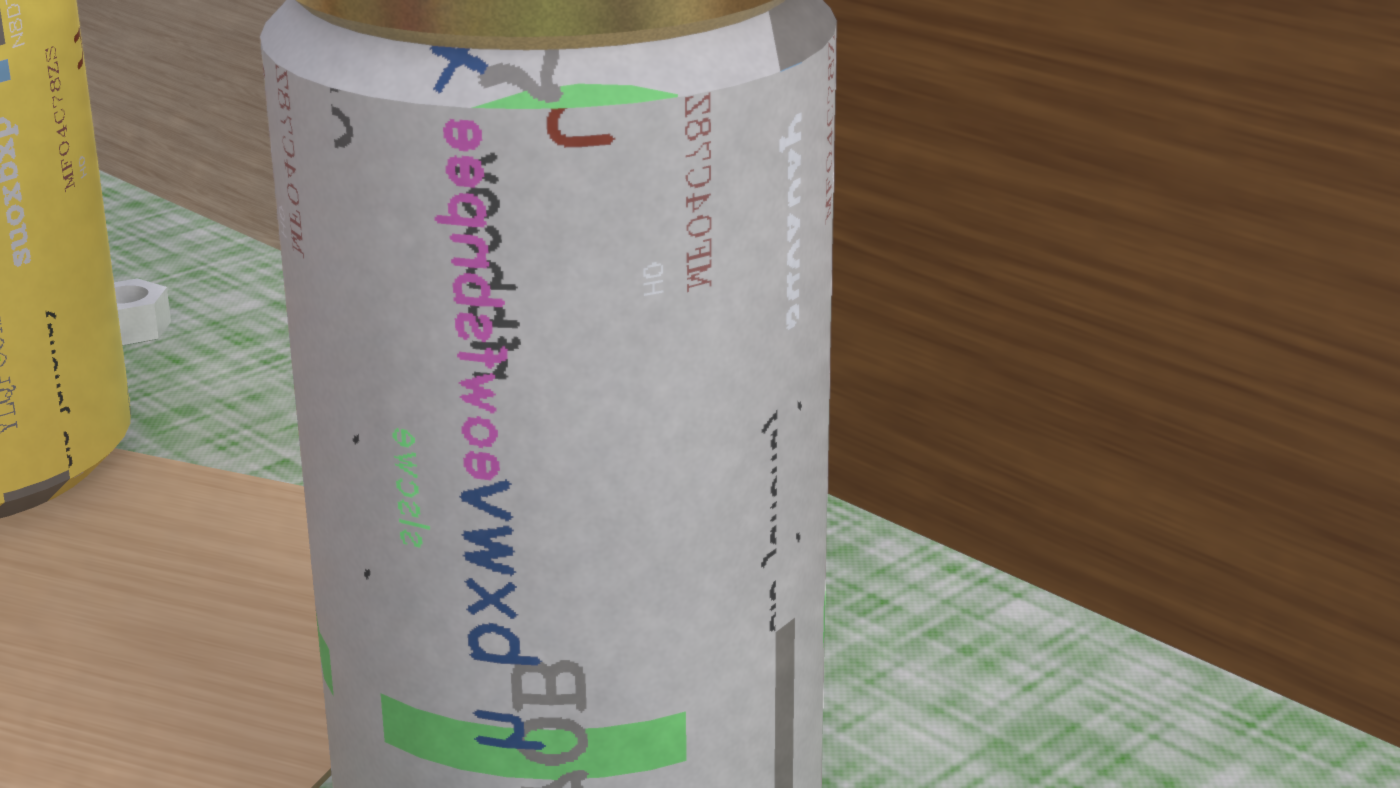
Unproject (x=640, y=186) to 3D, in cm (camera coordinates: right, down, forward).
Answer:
(-0.6, -2.2, 23.2)

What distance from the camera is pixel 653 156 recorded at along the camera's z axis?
232mm

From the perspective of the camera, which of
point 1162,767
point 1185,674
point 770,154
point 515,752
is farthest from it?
point 1185,674

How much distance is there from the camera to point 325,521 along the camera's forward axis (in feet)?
0.872

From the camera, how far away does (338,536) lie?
0.263 metres

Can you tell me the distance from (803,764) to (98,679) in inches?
4.81

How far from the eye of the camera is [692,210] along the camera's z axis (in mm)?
236

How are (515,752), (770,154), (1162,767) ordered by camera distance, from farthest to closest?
(1162,767) > (515,752) > (770,154)

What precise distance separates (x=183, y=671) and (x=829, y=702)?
103mm

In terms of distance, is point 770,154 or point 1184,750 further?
point 1184,750

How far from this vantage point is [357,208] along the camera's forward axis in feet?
0.783

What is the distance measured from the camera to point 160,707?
1.095ft

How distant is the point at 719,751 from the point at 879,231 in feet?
1.635

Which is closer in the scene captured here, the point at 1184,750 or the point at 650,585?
the point at 650,585

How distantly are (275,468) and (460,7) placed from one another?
200mm

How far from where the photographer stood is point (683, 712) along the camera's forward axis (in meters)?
0.263

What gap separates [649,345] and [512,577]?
3.3cm

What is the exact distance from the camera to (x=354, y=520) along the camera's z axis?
0.259 meters

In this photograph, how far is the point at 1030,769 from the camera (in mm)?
319

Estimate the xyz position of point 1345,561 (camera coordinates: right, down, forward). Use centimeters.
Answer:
(19.6, 5.1, 65.4)

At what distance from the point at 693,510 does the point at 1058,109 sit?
45.5 cm

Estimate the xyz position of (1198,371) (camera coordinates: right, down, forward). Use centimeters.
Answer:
(15.5, -0.7, 67.2)

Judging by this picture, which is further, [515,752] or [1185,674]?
[1185,674]
